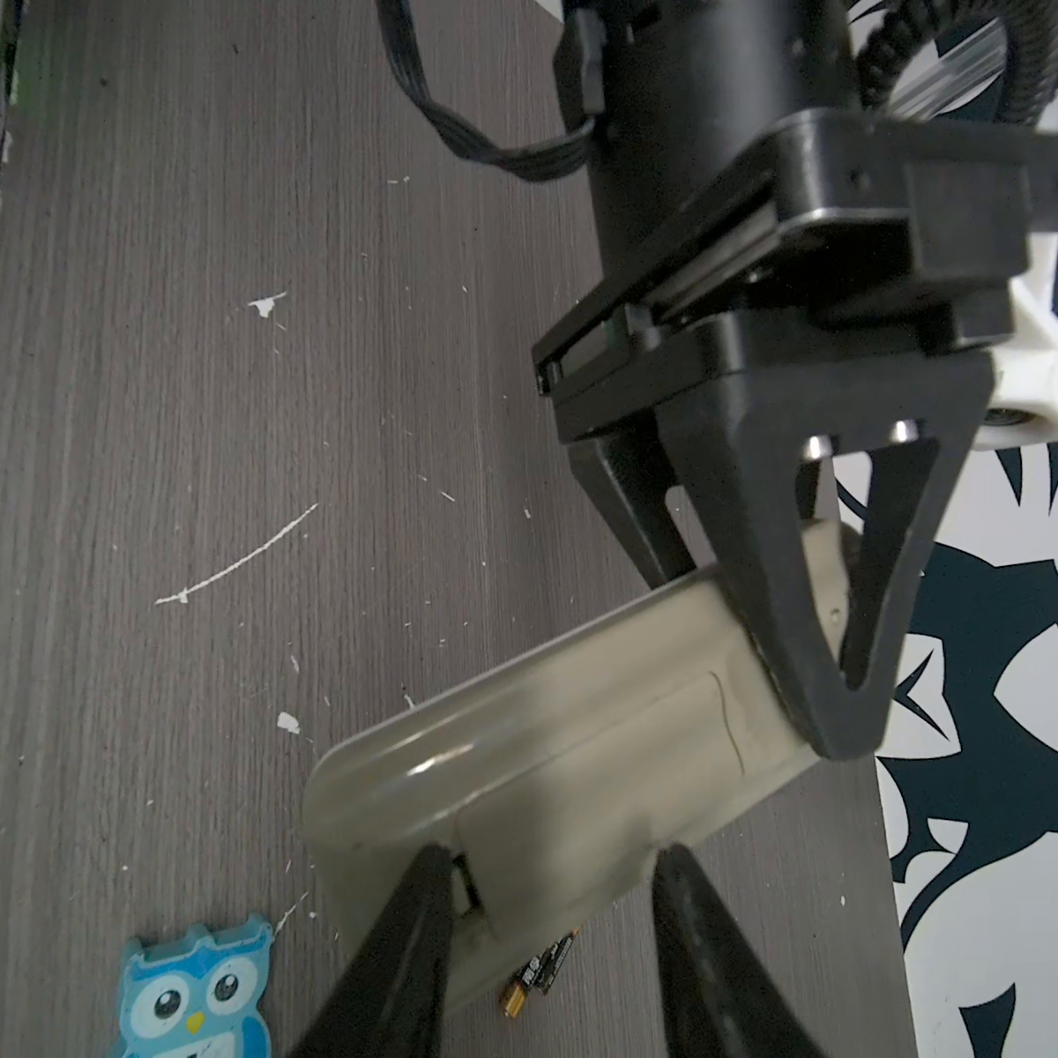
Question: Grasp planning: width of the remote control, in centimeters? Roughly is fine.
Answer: About 5 cm.

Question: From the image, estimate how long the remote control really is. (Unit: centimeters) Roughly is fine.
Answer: About 9 cm.

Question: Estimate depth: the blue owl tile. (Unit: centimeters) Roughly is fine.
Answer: About 22 cm.

